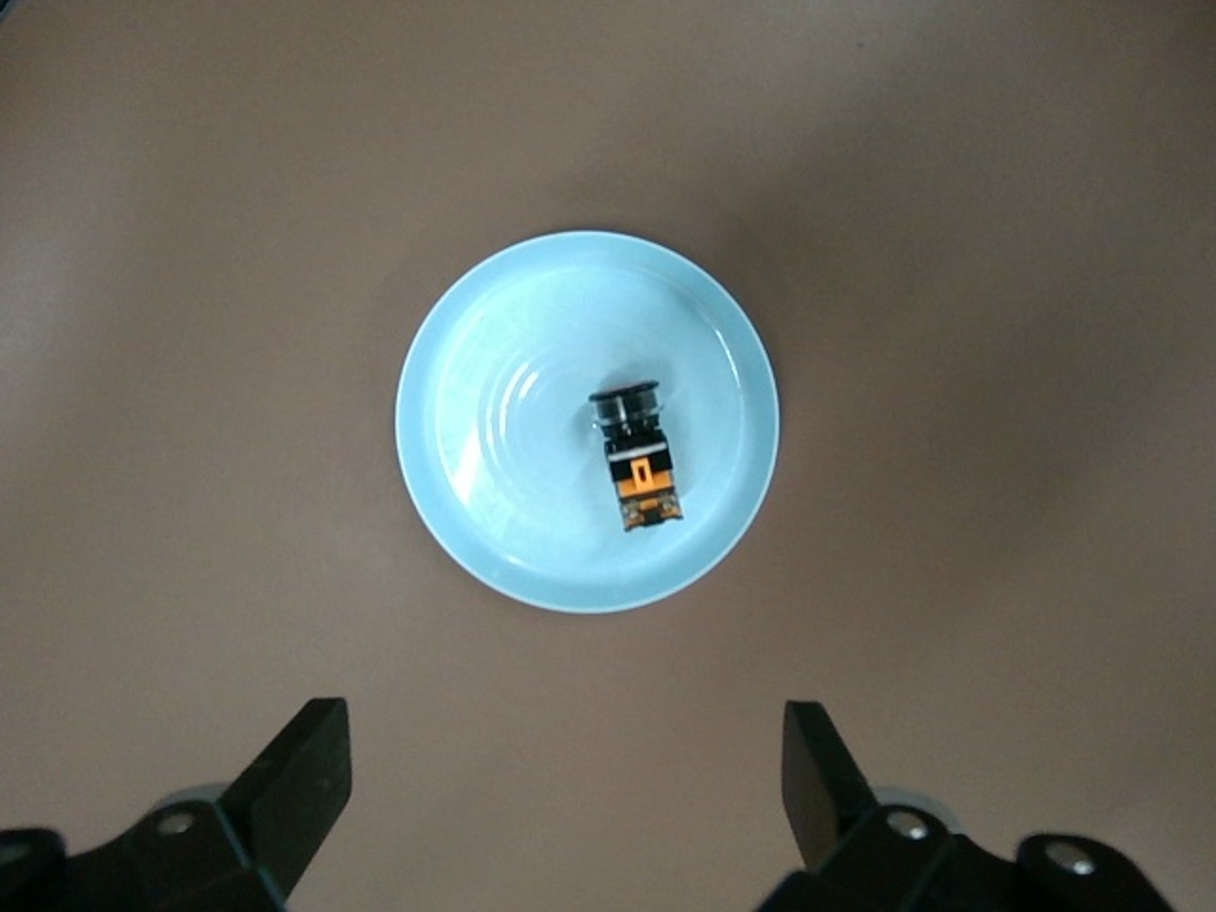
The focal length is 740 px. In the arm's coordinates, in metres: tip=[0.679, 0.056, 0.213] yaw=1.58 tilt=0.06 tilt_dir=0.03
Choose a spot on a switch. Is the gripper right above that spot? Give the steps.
Switch: at (635, 456)
Going straight down, the gripper lands at: (593, 523)
Gap right in the image ~ 0.021 m
Gap up in the image ~ 0.038 m
Image right, in the arm's axes = (cos(yaw), sin(yaw)) = (cos(1.58), sin(1.58)) = (-0.009, 1.000)
Image up, in the arm's axes = (-sin(yaw), cos(yaw)) = (-1.000, -0.009)
Move = gap right * image right + gap up * image up = 0.021 * (-0.009, 1.000) + 0.038 * (-1.000, -0.009) = (-0.038, 0.021) m
Goal = tip + move = (0.679, 0.056) + (-0.038, 0.021) = (0.641, 0.077) m
Distance to move = sqrt((-0.038)**2 + 0.021**2) = 0.043 m
Lined up (within 0.02 m)? 0.043 >= 0.02, so no
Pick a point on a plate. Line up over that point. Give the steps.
Plate: at (475, 475)
Going straight down, the gripper lands at: (593, 523)
Gap right in the image ~ -0.058 m
Gap up in the image ~ 0.027 m
Image right, in the arm's axes = (cos(yaw), sin(yaw)) = (cos(1.58), sin(1.58)) = (-0.009, 1.000)
Image up, in the arm's axes = (-sin(yaw), cos(yaw)) = (-1.000, -0.009)
Move = gap right * image right + gap up * image up = -0.058 * (-0.009, 1.000) + 0.027 * (-1.000, -0.009) = (-0.026, -0.058) m
Goal = tip + move = (0.679, 0.056) + (-0.026, -0.058) = (0.653, -0.002) m
Distance to move = sqrt((-0.026)**2 + (-0.058)**2) = 0.064 m
Lined up to begin with (within 0.02 m)? 0.064 >= 0.02, so no
